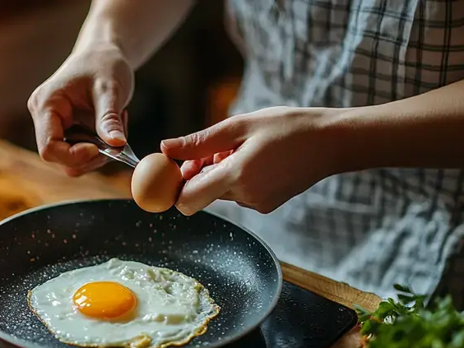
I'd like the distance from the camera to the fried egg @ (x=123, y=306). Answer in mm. 813
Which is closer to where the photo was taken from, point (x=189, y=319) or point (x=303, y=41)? point (x=189, y=319)
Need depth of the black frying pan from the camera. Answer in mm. 909
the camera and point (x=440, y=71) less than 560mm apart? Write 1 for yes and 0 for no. 0
